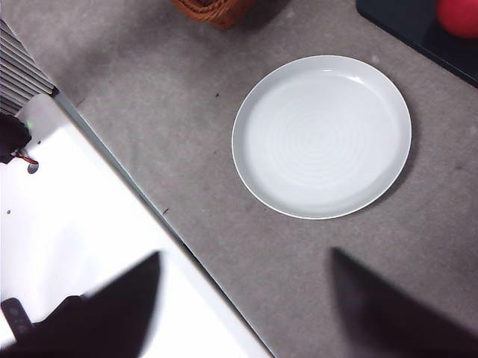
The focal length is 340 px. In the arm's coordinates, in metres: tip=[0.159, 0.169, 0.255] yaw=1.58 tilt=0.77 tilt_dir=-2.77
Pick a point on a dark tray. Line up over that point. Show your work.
Dark tray: at (411, 20)
Spot straight below the gripper: (319, 284)
Gap right in the image ≈ 0.119 m
Gap up in the image ≈ 0.281 m
Image right, in the arm's axes = (cos(yaw), sin(yaw)) = (cos(1.58), sin(1.58)) = (-0.009, 1.000)
Image up, in the arm's axes = (-sin(yaw), cos(yaw)) = (-1.000, -0.009)
Move = gap right × image right + gap up × image up = 0.119 × (-0.009, 1.000) + 0.281 × (-1.000, -0.009) = (-0.282, 0.116) m
Target = tip + move = (0.159, 0.169) + (-0.282, 0.116) = (-0.123, 0.285) m
Distance to move = √((-0.282)² + 0.116²) = 0.305 m
Lined up before moving (within 0.02 m)? 0.305 ≥ 0.02, so no
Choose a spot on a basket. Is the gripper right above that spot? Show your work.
Basket: at (221, 13)
Spot straight below the gripper: (319, 284)
Gap right in the image ≈ -0.085 m
Gap up in the image ≈ 0.298 m
Image right, in the arm's axes = (cos(yaw), sin(yaw)) = (cos(1.58), sin(1.58)) = (-0.009, 1.000)
Image up, in the arm's axes = (-sin(yaw), cos(yaw)) = (-1.000, -0.009)
Move = gap right × image right + gap up × image up = -0.085 × (-0.009, 1.000) + 0.298 × (-1.000, -0.009) = (-0.297, -0.088) m
Target = tip + move = (0.159, 0.169) + (-0.297, -0.088) = (-0.138, 0.081) m
Distance to move = √((-0.297)² + (-0.088)²) = 0.310 m
Lined up (within 0.02 m)? 0.310 ≥ 0.02, so no
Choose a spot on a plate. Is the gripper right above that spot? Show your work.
Plate: at (323, 128)
Spot straight below the gripper: (319, 284)
Gap right in the image ≈ 0.016 m
Gap up in the image ≈ 0.165 m
Image right, in the arm's axes = (cos(yaw), sin(yaw)) = (cos(1.58), sin(1.58)) = (-0.009, 1.000)
Image up, in the arm's axes = (-sin(yaw), cos(yaw)) = (-1.000, -0.009)
Move = gap right × image right + gap up × image up = 0.016 × (-0.009, 1.000) + 0.165 × (-1.000, -0.009) = (-0.165, 0.015) m
Target = tip + move = (0.159, 0.169) + (-0.165, 0.015) = (-0.006, 0.184) m
Distance to move = √((-0.165)² + 0.015²) = 0.166 m
Lined up (within 0.02 m)? 0.166 ≥ 0.02, so no
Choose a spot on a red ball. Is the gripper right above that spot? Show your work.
Red ball: at (457, 15)
Spot straight below the gripper: (319, 284)
Gap right in the image ≈ 0.148 m
Gap up in the image ≈ 0.241 m
Image right, in the arm's axes = (cos(yaw), sin(yaw)) = (cos(1.58), sin(1.58)) = (-0.009, 1.000)
Image up, in the arm's axes = (-sin(yaw), cos(yaw)) = (-1.000, -0.009)
Move = gap right × image right + gap up × image up = 0.148 × (-0.009, 1.000) + 0.241 × (-1.000, -0.009) = (-0.242, 0.146) m
Target = tip + move = (0.159, 0.169) + (-0.242, 0.146) = (-0.083, 0.315) m
Distance to move = √((-0.242)² + 0.146²) = 0.283 m
Lined up (within 0.02 m)? 0.283 ≥ 0.02, so no
